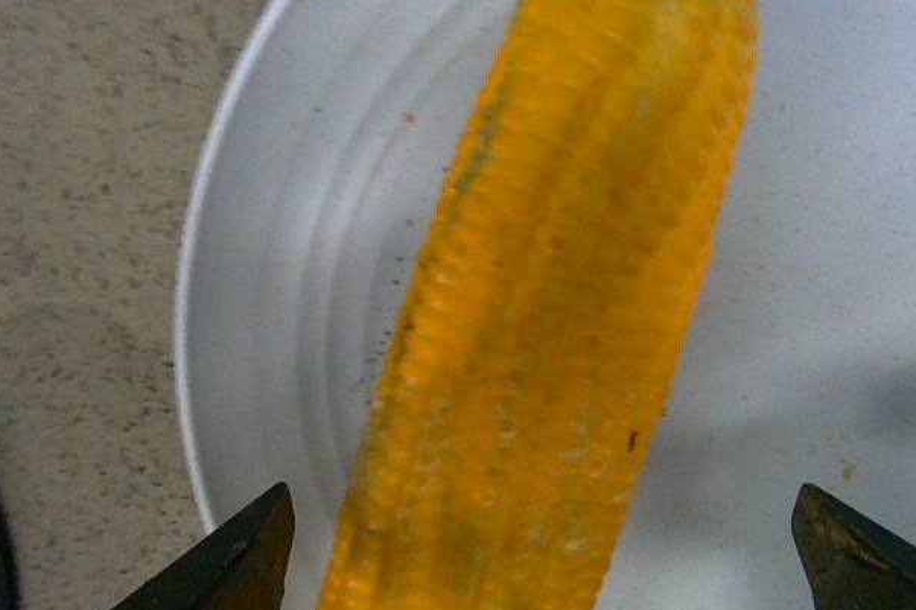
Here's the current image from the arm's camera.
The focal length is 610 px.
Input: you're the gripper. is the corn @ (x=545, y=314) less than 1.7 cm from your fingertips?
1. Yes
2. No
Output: 2.
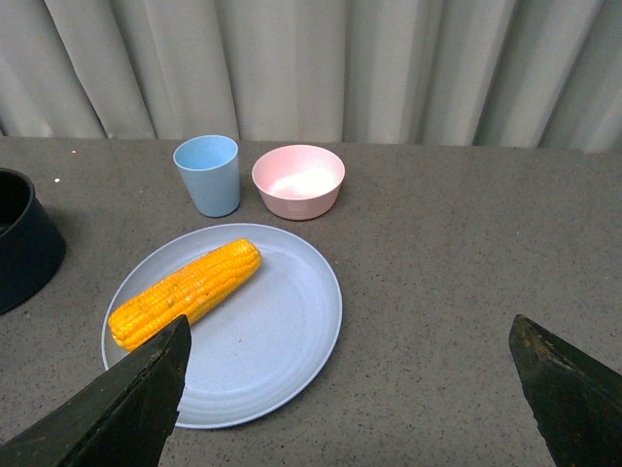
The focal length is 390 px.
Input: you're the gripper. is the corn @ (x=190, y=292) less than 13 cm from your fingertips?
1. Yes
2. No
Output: 2.
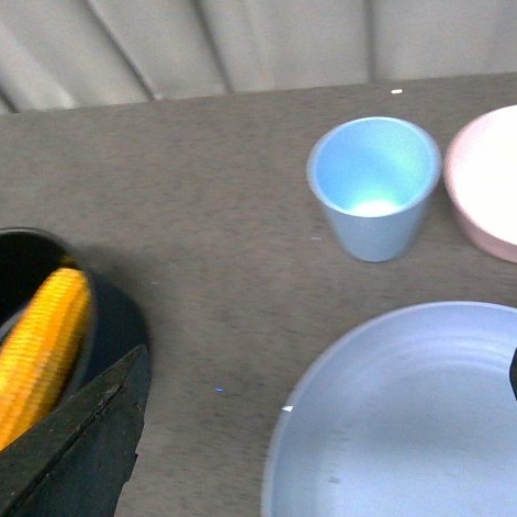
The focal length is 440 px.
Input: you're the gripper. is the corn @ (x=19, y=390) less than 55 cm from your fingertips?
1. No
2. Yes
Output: 2.
